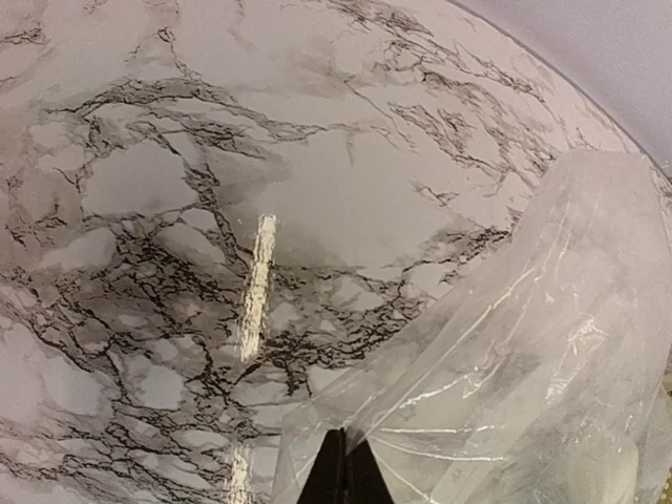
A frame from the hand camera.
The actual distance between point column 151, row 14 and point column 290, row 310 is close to 19.8 cm.
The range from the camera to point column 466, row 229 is 22.2 cm.
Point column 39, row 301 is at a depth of 12.3 cm.
